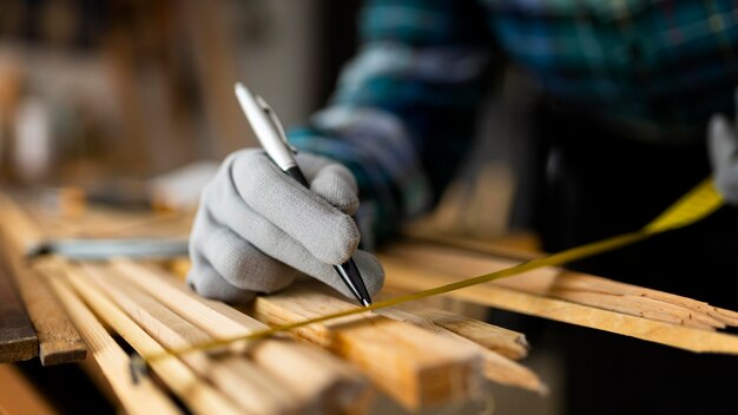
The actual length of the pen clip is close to 4 centimetres.
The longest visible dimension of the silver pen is 14 centimetres.
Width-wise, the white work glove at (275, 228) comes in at 8 centimetres.
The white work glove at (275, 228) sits 49 centimetres from the camera.
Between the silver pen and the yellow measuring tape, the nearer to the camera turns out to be the silver pen.
